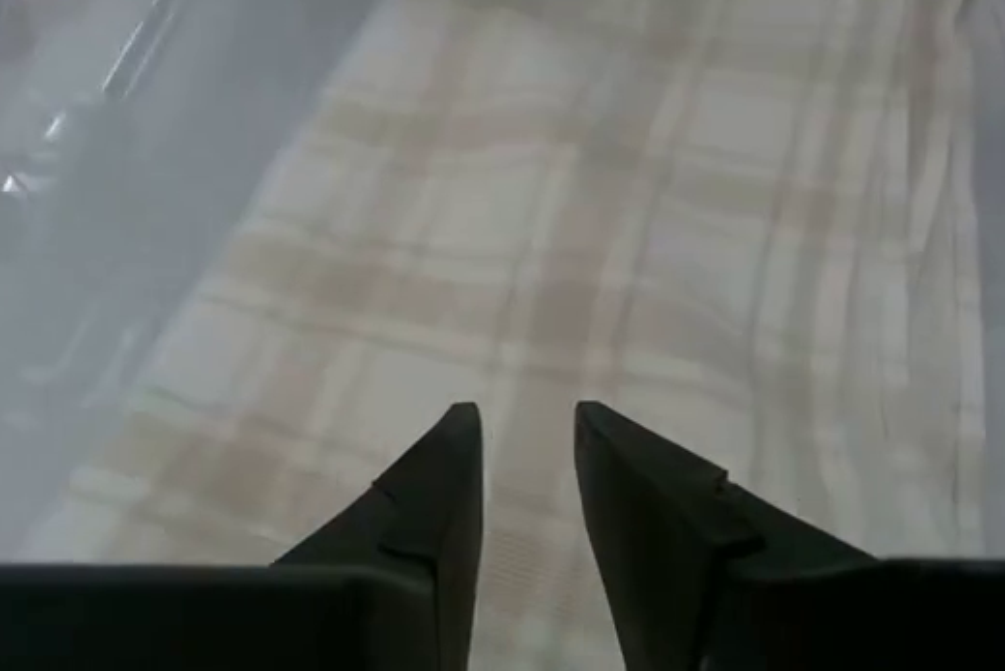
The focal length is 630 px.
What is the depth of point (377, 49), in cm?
30.3
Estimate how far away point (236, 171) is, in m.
0.27
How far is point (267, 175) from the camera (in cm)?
26.9
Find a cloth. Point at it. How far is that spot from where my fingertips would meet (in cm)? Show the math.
Where the fingertips would meet: at (523, 440), depth ≈ 11.0 cm
Cloth: at (611, 198), depth ≈ 24.1 cm
Forward = object depth - fingertip depth = 24.1 - 11.0 = 13.1 cm
Right of the fingertips ≈ 4.6 cm
Down from the fingertips ≈ -7.0 cm
Distance = sqrt(forward^2 + right^2 + down^2) = sqrt(13.1^2 + 4.6^2 + (-7.0)^2) = 15.5 cm
